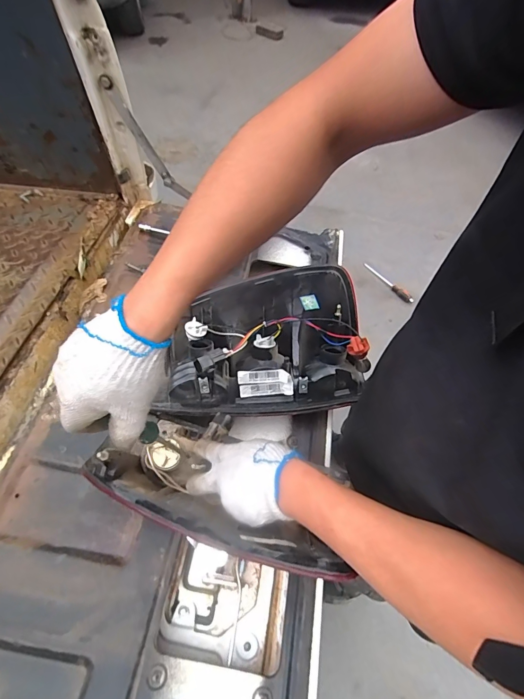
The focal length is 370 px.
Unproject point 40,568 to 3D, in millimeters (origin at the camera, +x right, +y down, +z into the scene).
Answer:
(-288, 285, 477)

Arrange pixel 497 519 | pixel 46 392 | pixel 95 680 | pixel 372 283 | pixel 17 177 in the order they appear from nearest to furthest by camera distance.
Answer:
pixel 497 519 → pixel 95 680 → pixel 46 392 → pixel 17 177 → pixel 372 283

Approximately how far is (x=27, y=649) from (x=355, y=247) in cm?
193.8

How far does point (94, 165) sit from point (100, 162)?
2.0cm

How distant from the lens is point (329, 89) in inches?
10.72

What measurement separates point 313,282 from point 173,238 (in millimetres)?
347

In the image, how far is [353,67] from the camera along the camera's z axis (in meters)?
0.26

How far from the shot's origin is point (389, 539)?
284mm

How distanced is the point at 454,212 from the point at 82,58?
80.13 inches

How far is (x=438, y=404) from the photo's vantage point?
0.29m

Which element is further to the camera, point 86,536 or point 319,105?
point 86,536

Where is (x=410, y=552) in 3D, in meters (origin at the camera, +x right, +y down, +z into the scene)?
(0.109, 0.149, 0.269)

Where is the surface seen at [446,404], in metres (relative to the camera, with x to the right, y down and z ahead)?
(0.141, 0.042, 0.280)

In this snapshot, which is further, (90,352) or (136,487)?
(136,487)

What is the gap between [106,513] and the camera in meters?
0.52

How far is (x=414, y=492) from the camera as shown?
1.036 feet

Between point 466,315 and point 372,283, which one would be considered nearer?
point 466,315

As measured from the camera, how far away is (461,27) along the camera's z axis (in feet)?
0.69

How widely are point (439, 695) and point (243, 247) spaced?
1.26 m

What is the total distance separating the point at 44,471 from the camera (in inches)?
21.32

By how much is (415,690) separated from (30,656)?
1008mm

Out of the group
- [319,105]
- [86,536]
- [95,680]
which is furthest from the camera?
[86,536]

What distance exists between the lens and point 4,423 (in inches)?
23.73
